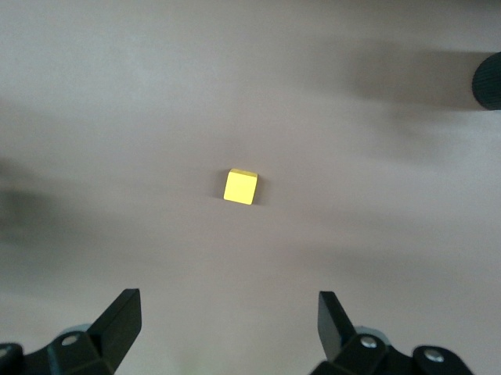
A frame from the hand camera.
1. From the hand camera, give the yellow block at pixel (243, 181)'s vertical offset from the gripper centerline.
up by 3.1 centimeters
2. The yellow block at pixel (243, 181): still ahead of the fingertips after they advance 70 centimeters in the direction they face? Answer yes or no.
no
